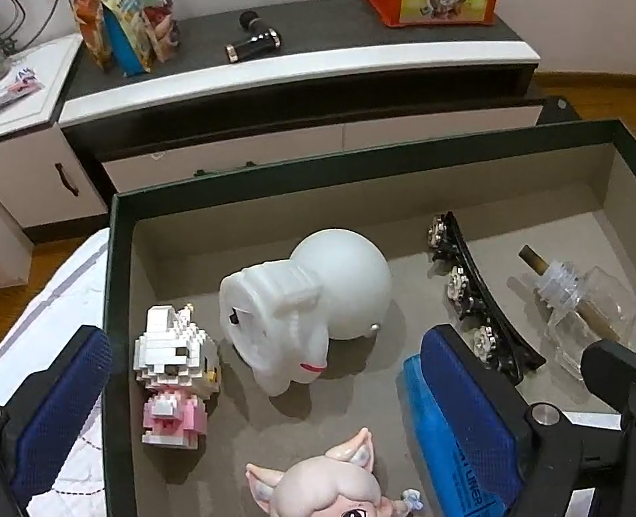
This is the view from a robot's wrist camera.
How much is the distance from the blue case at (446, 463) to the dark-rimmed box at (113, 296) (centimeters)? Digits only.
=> 14.3
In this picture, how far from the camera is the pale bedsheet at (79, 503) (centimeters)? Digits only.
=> 14.0
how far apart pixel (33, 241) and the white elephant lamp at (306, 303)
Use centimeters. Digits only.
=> 122.3
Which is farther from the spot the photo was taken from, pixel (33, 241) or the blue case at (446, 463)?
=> pixel (33, 241)
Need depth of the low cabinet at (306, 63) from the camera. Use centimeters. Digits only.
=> 80.0
